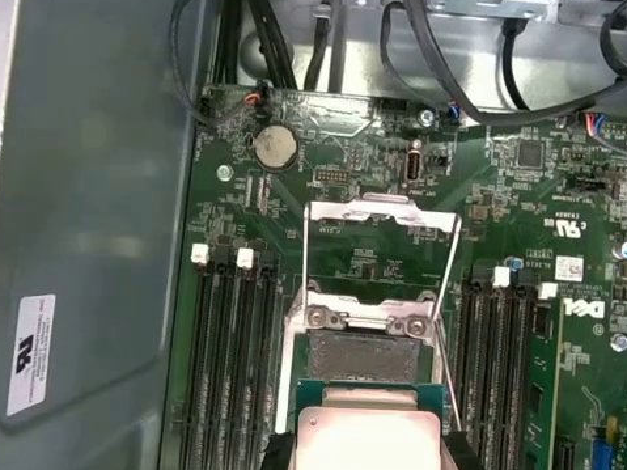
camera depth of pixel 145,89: 19.3 cm
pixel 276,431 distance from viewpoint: 24.6 cm
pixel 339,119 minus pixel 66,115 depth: 11.9 cm
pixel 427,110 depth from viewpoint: 24.9 cm
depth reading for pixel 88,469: 18.0 cm
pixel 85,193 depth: 15.3 cm
